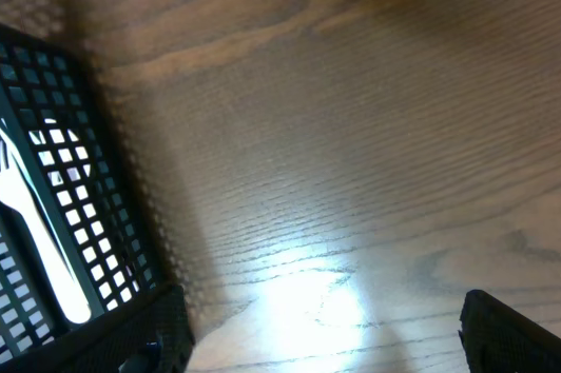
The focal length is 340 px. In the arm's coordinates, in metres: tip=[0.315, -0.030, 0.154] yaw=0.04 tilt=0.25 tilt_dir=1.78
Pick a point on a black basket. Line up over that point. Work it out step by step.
Black basket: pixel (39, 94)
Spot straight below the gripper: (331, 193)
Error right in the picture ≈ -0.172 m
Error up in the picture ≈ 0.069 m
Picture right, in the arm's axes = (cos(yaw), sin(yaw)) = (cos(0.04), sin(0.04)) = (0.999, 0.040)
Picture up, in the arm's axes = (-sin(yaw), cos(yaw)) = (-0.040, 0.999)
Move = error right × picture right + error up × picture up = -0.172 × (0.999, 0.040) + 0.069 × (-0.040, 0.999) = (-0.175, 0.062) m
Target = tip + move = (0.315, -0.030) + (-0.175, 0.062) = (0.140, 0.032) m
Distance to move = √((-0.175)² + 0.062²) = 0.186 m
Already lined up (within 0.02 m)? 0.186 ≥ 0.02, so no
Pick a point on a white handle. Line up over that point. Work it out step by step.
White handle: pixel (69, 294)
Spot straight below the gripper: (331, 193)
Error right in the picture ≈ -0.217 m
Error up in the picture ≈ -0.087 m
Picture right, in the arm's axes = (cos(yaw), sin(yaw)) = (cos(0.04), sin(0.04)) = (0.999, 0.040)
Picture up, in the arm's axes = (-sin(yaw), cos(yaw)) = (-0.040, 0.999)
Move = error right × picture right + error up × picture up = -0.217 × (0.999, 0.040) + (-0.087) × (-0.040, 0.999) = (-0.213, -0.096) m
Target = tip + move = (0.315, -0.030) + (-0.213, -0.096) = (0.102, -0.126) m
Distance to move = √((-0.213)² + (-0.096)²) = 0.234 m
Already lined up (within 0.02 m)? 0.234 ≥ 0.02, so no
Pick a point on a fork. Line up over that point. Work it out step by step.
Fork: pixel (8, 184)
Spot straight below the gripper: (331, 193)
Error right in the picture ≈ -0.248 m
Error up in the picture ≈ 0.006 m
Picture right, in the arm's axes = (cos(yaw), sin(yaw)) = (cos(0.04), sin(0.04)) = (0.999, 0.040)
Picture up, in the arm's axes = (-sin(yaw), cos(yaw)) = (-0.040, 0.999)
Move = error right × picture right + error up × picture up = -0.248 × (0.999, 0.040) + 0.006 × (-0.040, 0.999) = (-0.248, -0.004) m
Target = tip + move = (0.315, -0.030) + (-0.248, -0.004) = (0.067, -0.034) m
Distance to move = √((-0.248)² + (-0.004)²) = 0.248 m
Already lined up (within 0.02 m)? 0.248 ≥ 0.02, so no
